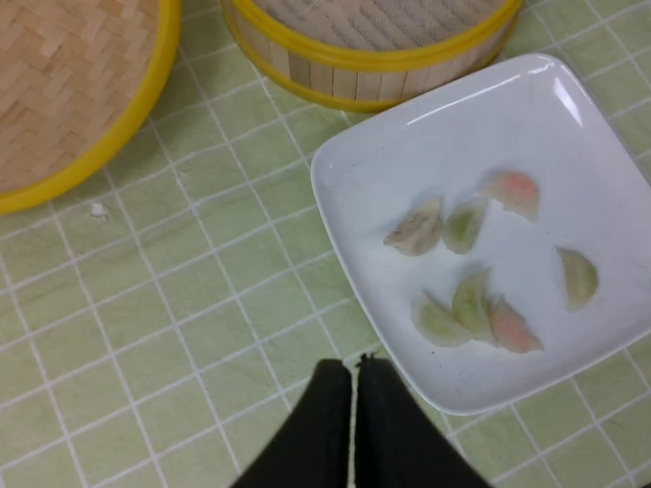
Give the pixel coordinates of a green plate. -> No green plate in view, so I can't say.
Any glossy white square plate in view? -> Yes.
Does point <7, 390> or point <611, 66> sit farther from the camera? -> Point <611, 66>.
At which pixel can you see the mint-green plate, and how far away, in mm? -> The camera can't see the mint-green plate from here.
